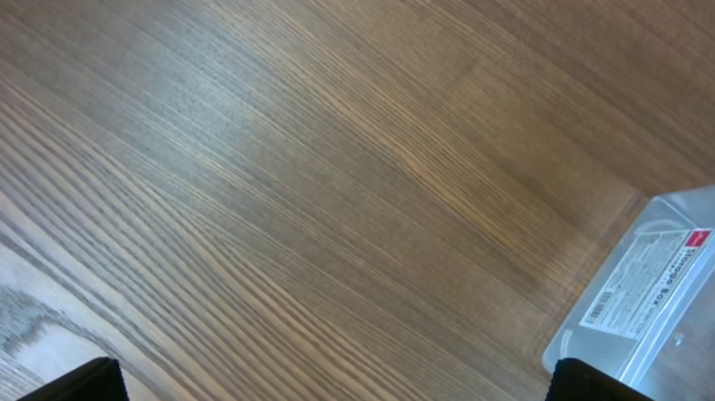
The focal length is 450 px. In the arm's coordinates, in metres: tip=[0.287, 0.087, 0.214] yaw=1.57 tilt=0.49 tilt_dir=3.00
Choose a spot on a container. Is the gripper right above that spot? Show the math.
Container: pixel (697, 342)
Where the gripper would land: (313, 278)
Gap right in the picture ≈ 0.295 m
Gap up in the picture ≈ -0.048 m
Picture right, in the arm's axes = (cos(yaw), sin(yaw)) = (cos(1.57), sin(1.57)) = (0.001, 1.000)
Picture up, in the arm's axes = (-sin(yaw), cos(yaw)) = (-1.000, 0.001)
Move = gap right * picture right + gap up * picture up = 0.295 * (0.001, 1.000) + (-0.048) * (-1.000, 0.001) = (0.048, 0.295) m
Target = tip + move = (0.287, 0.087) + (0.048, 0.295) = (0.335, 0.382) m
Length of the move = sqrt(0.048^2 + 0.295^2) = 0.299 m
Lined up (within 0.02 m)? 0.299 >= 0.02, so no
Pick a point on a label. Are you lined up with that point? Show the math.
Label: pixel (652, 268)
Where the gripper would land: (313, 278)
Gap right in the picture ≈ 0.207 m
Gap up in the picture ≈ 0.012 m
Picture right, in the arm's axes = (cos(yaw), sin(yaw)) = (cos(1.57), sin(1.57)) = (0.001, 1.000)
Picture up, in the arm's axes = (-sin(yaw), cos(yaw)) = (-1.000, 0.001)
Move = gap right * picture right + gap up * picture up = 0.207 * (0.001, 1.000) + 0.012 * (-1.000, 0.001) = (-0.012, 0.207) m
Target = tip + move = (0.287, 0.087) + (-0.012, 0.207) = (0.275, 0.294) m
Length of the move = sqrt((-0.012)^2 + 0.207^2) = 0.207 m
Lined up (within 0.02 m)? 0.207 >= 0.02, so no
